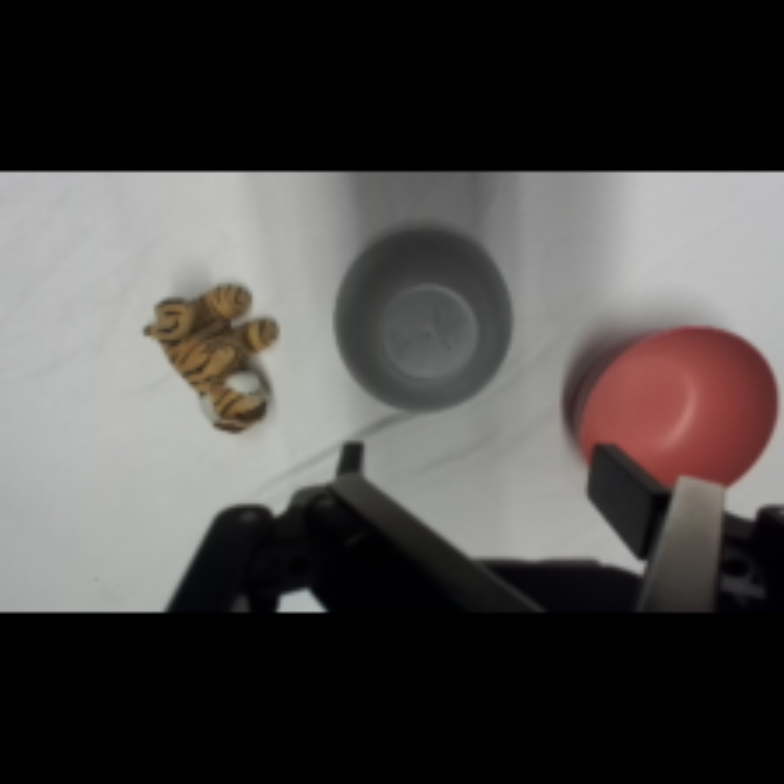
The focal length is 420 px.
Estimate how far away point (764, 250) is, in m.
0.41
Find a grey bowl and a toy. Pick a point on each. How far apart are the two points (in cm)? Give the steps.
Grey bowl: pixel (425, 320), depth ≈ 36.1 cm
Toy: pixel (215, 351), depth ≈ 36.6 cm
Difference across the image ≈ 18.3 cm
Depth difference = 36.6 - 36.1 = 0.5 cm
Straight-line distance = sqrt(difference across the image^2 + depth difference^2) = sqrt(18.3^2 + 0.5^2) = 18.3 cm
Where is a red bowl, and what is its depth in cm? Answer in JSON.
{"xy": [680, 400], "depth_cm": 44.4}
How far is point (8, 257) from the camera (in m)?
0.40
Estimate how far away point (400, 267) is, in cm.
36.1
